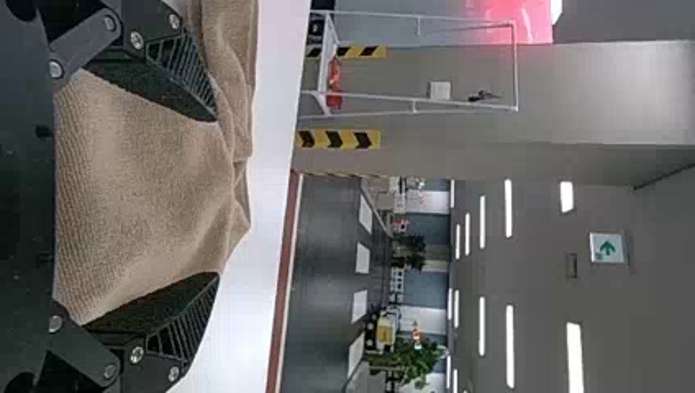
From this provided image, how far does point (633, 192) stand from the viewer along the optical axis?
2.737 metres

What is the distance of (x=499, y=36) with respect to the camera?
2.233 metres

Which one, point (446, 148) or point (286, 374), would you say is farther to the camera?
point (286, 374)

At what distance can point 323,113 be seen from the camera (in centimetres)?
233.8

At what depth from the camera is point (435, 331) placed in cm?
1500.9

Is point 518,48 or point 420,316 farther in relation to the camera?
point 420,316

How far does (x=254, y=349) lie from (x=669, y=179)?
2.943 meters

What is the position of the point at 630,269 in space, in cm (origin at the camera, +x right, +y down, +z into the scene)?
(216.1, 58.0, 274.7)

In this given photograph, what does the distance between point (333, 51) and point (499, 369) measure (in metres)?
6.518

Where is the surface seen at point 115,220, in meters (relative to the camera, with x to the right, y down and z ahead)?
(-0.162, 0.017, 0.241)

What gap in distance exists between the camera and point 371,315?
30.289 ft

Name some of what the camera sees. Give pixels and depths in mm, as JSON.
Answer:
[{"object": "towel", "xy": [148, 179], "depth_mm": 267}]

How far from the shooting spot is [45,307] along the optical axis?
11.0cm

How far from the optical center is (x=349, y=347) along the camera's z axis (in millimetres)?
6296

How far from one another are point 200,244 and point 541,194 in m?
5.155

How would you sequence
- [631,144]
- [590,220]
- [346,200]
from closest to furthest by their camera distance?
[631,144]
[590,220]
[346,200]

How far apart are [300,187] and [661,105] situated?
260.2 cm

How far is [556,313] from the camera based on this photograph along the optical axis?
4078 mm
